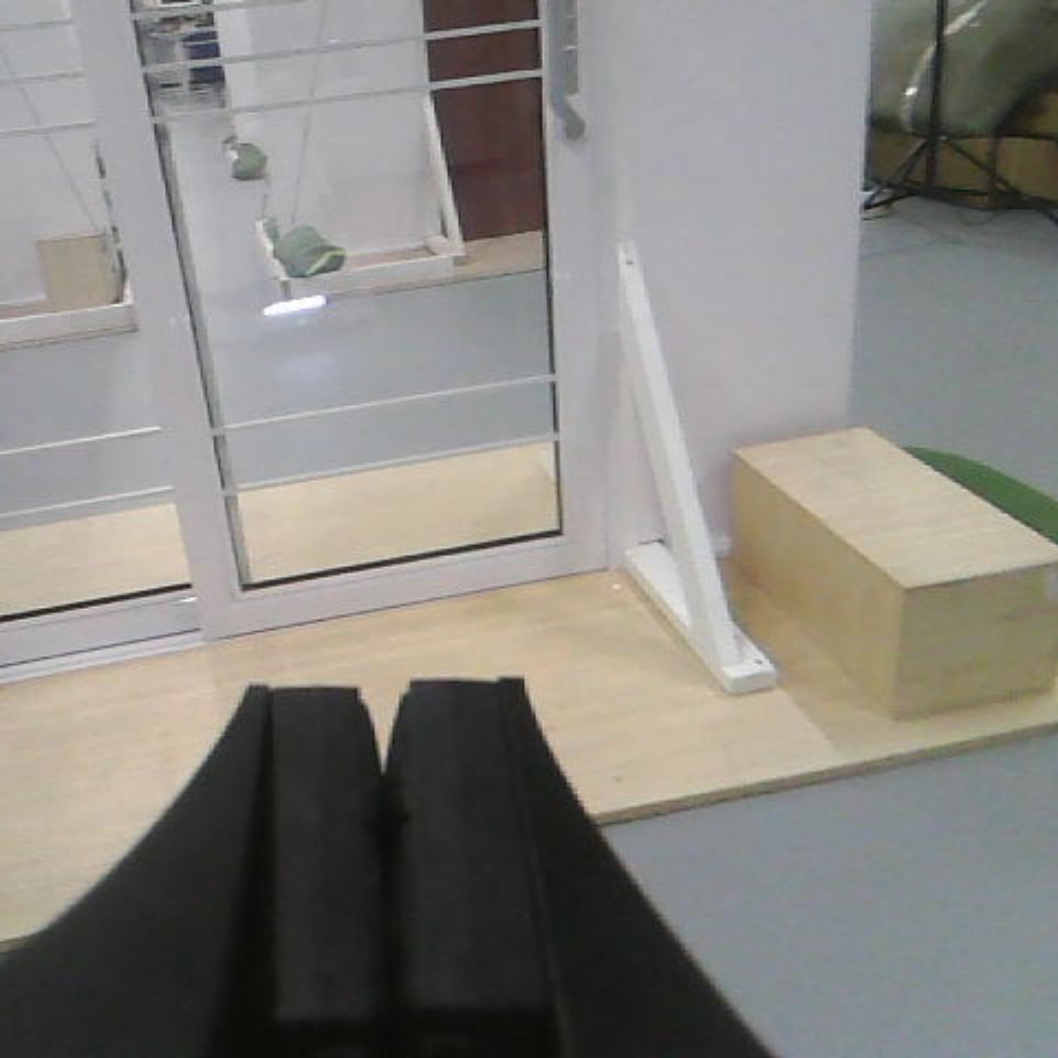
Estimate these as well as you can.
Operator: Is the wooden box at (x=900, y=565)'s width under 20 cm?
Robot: No
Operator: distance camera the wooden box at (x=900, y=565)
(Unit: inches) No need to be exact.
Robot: Roughly 57 in.
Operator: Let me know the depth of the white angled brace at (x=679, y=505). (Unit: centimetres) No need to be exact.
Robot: Estimated at 166 cm.
